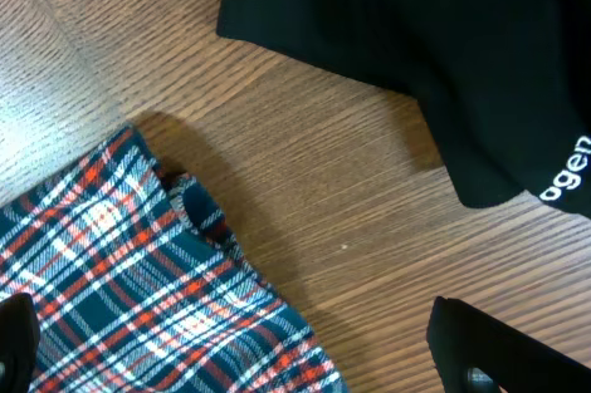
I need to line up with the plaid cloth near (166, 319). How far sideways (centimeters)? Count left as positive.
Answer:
+3.9
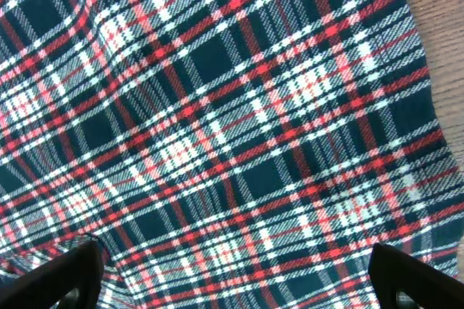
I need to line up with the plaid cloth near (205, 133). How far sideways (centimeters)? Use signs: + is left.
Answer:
+2.2
